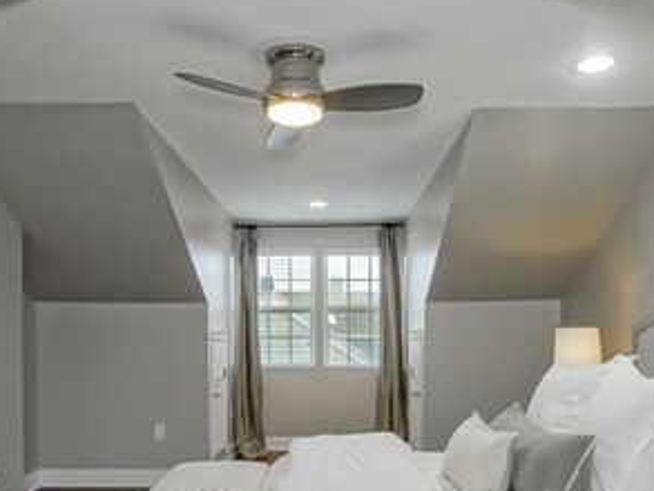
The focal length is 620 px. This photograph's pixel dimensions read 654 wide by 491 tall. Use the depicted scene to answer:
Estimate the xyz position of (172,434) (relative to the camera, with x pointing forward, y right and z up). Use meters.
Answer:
(4.95, -1.25, -1.54)

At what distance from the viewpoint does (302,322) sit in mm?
6416

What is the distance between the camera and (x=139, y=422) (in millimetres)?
4957

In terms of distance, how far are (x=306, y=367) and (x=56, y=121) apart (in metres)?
3.62

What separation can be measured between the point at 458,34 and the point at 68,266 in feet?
10.9

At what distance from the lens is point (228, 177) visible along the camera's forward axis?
182 inches

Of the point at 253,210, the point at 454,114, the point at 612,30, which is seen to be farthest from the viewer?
the point at 253,210

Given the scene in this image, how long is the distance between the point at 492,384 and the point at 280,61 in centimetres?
329

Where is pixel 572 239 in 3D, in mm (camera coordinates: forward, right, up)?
(4280, 1692, 22)

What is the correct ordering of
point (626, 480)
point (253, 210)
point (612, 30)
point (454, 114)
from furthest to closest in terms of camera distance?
point (253, 210), point (454, 114), point (612, 30), point (626, 480)

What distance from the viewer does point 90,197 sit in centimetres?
403

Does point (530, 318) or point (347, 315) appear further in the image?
point (347, 315)

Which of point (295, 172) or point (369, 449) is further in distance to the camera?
point (295, 172)

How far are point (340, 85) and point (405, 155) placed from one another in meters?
1.09

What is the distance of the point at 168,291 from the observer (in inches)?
194

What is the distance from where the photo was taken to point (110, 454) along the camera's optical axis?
4.93m

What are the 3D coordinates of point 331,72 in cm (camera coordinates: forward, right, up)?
(294, 2, 76)

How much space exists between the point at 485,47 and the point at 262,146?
1622 mm

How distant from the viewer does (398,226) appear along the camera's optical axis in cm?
627

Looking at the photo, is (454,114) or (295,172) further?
(295,172)

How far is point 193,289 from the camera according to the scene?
16.0 feet

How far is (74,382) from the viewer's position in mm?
5041

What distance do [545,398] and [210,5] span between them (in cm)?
228
